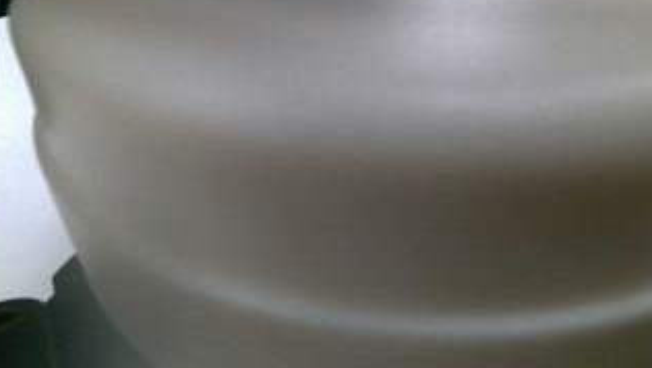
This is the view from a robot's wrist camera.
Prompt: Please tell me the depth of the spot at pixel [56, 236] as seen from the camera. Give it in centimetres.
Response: About 17.0 centimetres from the camera.

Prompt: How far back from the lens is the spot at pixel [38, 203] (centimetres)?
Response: Somewhere near 18.5 centimetres.

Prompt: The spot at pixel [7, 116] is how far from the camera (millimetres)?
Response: I'd estimate 238 millimetres.

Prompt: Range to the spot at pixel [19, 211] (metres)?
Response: Close to 0.181 metres.

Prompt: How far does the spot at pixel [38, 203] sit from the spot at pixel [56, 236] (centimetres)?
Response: About 2.6 centimetres.

